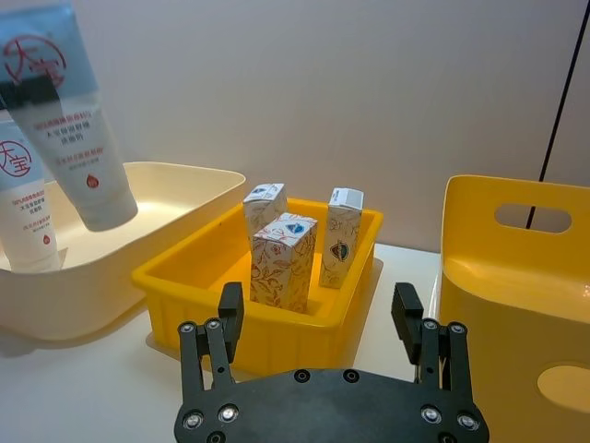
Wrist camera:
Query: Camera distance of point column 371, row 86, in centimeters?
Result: 46.3cm
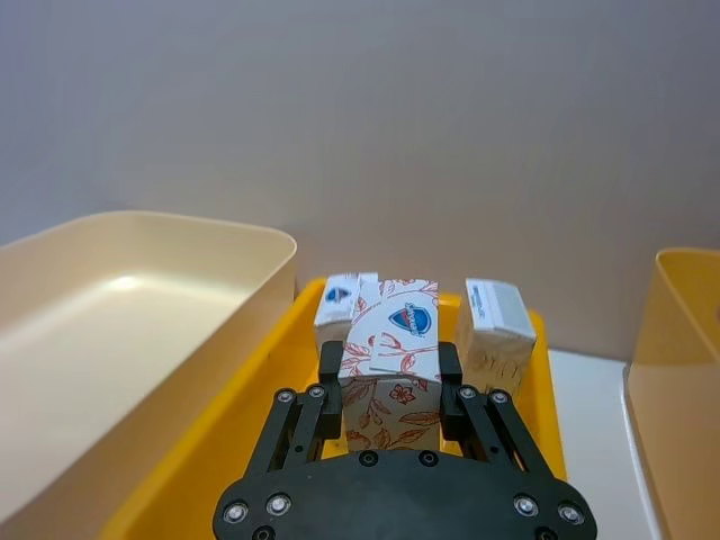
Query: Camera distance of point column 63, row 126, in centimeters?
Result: 46.7cm
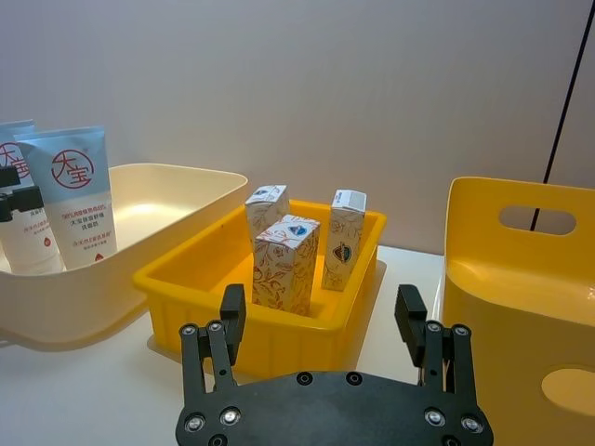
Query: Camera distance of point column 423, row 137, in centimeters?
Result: 46.3cm
